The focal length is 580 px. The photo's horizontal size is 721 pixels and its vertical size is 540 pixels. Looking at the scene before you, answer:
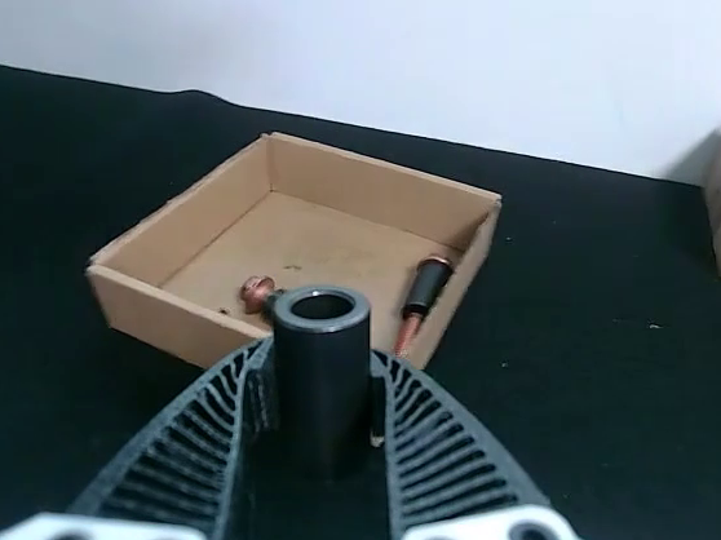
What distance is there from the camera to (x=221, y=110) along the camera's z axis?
0.504m

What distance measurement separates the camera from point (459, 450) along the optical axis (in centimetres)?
9.3

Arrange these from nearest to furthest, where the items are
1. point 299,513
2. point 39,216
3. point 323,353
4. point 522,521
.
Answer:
point 522,521, point 323,353, point 299,513, point 39,216

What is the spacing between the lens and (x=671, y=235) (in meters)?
0.383

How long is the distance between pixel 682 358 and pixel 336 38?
0.323 meters

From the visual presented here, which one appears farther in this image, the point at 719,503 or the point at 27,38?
the point at 27,38

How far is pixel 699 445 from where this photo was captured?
10.23 inches

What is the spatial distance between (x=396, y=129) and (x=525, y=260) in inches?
7.05

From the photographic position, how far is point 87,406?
263 millimetres

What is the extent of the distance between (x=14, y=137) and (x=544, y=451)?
44.3 centimetres

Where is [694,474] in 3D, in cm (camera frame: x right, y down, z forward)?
(14.1, 8.6, 24.8)

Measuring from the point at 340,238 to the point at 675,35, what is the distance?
0.833ft

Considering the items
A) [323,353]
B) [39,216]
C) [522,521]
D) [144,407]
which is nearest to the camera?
[522,521]

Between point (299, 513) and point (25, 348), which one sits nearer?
point (299, 513)

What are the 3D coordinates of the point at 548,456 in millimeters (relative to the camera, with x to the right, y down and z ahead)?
(81, 80, 252)

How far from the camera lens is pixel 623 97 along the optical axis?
0.413 m

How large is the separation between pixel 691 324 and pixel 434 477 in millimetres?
285

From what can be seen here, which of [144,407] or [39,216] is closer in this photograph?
[144,407]

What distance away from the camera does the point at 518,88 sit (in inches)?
16.92

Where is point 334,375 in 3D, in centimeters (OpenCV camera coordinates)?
(-0.5, 2.0, 10.9)

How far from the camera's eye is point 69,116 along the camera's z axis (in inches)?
19.07

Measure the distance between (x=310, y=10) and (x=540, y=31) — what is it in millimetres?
168

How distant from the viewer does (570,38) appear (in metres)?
0.398
